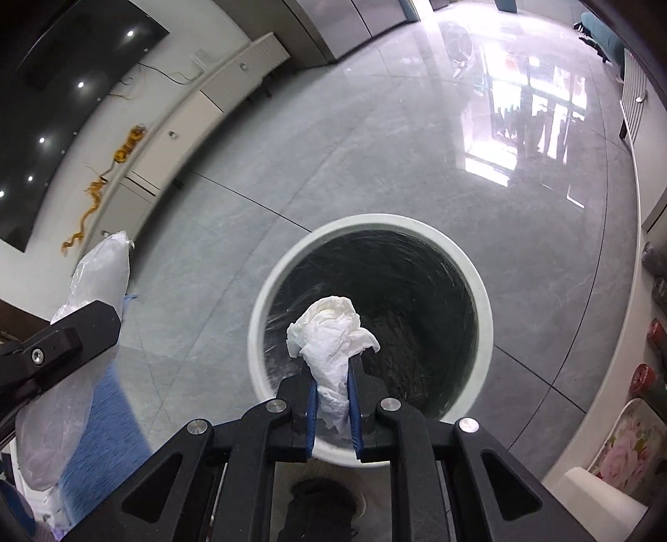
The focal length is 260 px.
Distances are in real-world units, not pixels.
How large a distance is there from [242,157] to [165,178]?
498mm

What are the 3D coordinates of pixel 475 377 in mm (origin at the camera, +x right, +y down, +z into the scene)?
(120, 72, 178)

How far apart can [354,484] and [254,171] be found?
1051 millimetres

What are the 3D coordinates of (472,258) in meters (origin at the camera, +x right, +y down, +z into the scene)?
(0.288, -0.064, 0.457)

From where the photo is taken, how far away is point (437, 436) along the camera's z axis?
0.203 ft

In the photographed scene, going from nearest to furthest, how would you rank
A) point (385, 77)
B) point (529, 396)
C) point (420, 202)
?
point (529, 396), point (420, 202), point (385, 77)

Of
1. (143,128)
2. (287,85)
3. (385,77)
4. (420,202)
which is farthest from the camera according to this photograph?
(287,85)

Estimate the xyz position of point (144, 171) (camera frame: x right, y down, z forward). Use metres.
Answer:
(-0.966, -0.621, 0.978)

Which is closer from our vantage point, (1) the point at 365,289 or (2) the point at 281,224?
(1) the point at 365,289

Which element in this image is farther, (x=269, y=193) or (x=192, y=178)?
(x=192, y=178)

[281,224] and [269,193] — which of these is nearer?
[281,224]

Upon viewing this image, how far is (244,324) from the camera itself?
663 mm

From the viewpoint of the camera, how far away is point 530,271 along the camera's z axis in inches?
15.36

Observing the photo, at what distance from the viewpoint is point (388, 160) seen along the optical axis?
638 mm

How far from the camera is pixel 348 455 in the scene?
0.19m

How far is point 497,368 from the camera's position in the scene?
1.212 feet

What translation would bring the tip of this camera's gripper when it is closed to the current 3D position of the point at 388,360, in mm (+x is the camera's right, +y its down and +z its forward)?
(98, 81, 285)

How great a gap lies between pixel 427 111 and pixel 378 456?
35.89 inches

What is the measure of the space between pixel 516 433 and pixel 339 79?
1.47 meters

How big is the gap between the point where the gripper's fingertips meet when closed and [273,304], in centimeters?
19.1

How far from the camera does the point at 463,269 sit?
0.21m

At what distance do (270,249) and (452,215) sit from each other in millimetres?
489

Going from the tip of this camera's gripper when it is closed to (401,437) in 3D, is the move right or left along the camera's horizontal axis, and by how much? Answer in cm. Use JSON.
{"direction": "right", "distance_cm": 1.8}

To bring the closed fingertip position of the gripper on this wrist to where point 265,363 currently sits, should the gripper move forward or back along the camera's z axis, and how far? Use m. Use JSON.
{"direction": "forward", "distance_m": 0.152}

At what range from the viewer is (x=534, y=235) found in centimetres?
40.2

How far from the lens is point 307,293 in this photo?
0.34m

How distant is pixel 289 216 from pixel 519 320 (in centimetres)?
64.6
